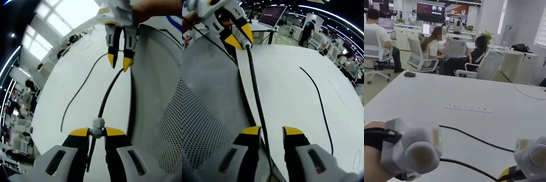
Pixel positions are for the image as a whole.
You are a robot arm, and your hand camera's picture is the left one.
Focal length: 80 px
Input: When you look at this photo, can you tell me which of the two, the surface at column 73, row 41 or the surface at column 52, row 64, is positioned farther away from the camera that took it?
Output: The surface at column 52, row 64
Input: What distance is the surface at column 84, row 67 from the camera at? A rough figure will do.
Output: 24in
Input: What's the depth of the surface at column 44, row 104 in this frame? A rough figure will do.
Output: 30in
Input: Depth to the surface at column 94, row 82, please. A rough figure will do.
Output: 18in
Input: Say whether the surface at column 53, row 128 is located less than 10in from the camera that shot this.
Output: No
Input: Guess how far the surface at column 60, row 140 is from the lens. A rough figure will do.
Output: 16in
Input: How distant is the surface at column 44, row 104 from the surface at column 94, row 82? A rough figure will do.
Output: 25in
